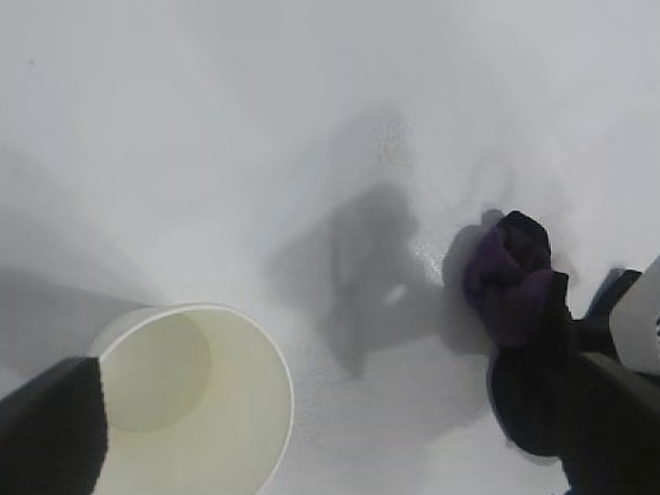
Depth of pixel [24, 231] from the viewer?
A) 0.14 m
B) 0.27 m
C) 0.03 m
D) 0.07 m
B) 0.27 m
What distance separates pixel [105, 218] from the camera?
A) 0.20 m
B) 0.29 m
B) 0.29 m
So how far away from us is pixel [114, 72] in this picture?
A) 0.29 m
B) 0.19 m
A) 0.29 m
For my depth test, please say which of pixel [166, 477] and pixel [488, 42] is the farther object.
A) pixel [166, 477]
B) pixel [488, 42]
B) pixel [488, 42]
